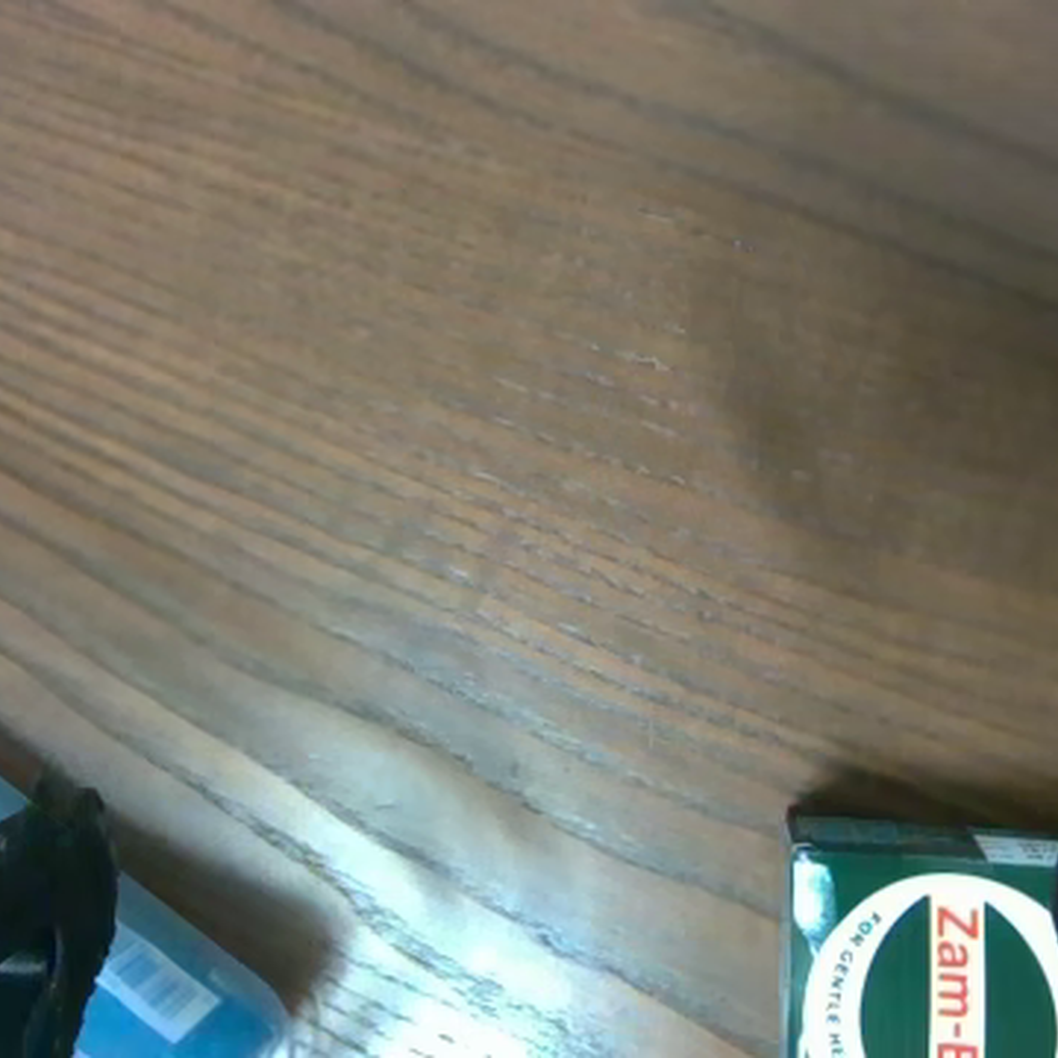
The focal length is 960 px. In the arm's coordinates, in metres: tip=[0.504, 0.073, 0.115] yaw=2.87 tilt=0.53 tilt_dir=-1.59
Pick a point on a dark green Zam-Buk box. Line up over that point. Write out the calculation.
Dark green Zam-Buk box: pixel (927, 971)
Spot straight below the gripper: (663, 721)
Gap right in the picture ≈ 0.052 m
Gap up in the picture ≈ -0.044 m
Picture right, in the arm's axes = (cos(yaw), sin(yaw)) = (cos(2.87), sin(2.87)) = (-0.963, 0.268)
Picture up, in the arm's axes = (-sin(yaw), cos(yaw)) = (-0.268, -0.963)
Move = gap right * picture right + gap up * picture up = 0.052 * (-0.963, 0.268) + (-0.044) * (-0.268, -0.963) = (-0.038, 0.056) m
Target = tip + move = (0.504, 0.073) + (-0.038, 0.056) = (0.466, 0.129) m
Distance to move = sqrt((-0.038)^2 + 0.056^2) = 0.068 m
Lined up already (within 0.02 m)? 0.068 >= 0.02, so no
